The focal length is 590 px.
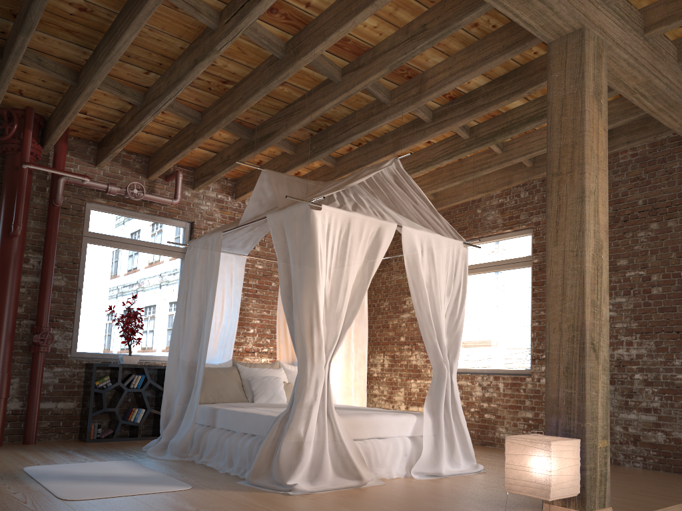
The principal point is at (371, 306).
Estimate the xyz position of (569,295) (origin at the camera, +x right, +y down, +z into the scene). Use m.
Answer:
(1.25, -0.07, 3.68)

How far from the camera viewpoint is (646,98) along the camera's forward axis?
4725 millimetres

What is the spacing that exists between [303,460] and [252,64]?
3.43 meters

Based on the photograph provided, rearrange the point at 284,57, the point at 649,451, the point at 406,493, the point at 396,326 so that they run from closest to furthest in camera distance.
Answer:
1. the point at 406,493
2. the point at 284,57
3. the point at 649,451
4. the point at 396,326

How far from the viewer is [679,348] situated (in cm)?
565

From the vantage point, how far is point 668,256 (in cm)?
582

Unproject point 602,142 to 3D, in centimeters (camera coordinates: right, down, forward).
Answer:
(151, -108, 384)

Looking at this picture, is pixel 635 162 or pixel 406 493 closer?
pixel 406 493

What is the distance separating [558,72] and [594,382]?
2056 millimetres

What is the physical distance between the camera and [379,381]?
29.2 feet

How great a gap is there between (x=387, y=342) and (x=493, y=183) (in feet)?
9.23

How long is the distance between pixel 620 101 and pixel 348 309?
344cm

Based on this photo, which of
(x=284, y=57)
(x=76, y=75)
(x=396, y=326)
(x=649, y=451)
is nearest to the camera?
(x=284, y=57)

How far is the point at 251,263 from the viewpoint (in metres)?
8.00

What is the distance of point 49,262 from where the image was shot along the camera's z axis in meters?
6.16

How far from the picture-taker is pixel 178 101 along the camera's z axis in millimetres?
5825

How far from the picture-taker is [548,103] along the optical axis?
13.0 ft

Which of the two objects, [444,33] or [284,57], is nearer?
[444,33]

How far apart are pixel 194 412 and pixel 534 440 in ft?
10.5

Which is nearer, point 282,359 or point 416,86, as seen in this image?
point 416,86

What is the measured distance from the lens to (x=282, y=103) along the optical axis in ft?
19.2

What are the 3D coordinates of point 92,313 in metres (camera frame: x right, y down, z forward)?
(-3.18, 0.08, 6.72)

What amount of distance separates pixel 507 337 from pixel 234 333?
332 centimetres
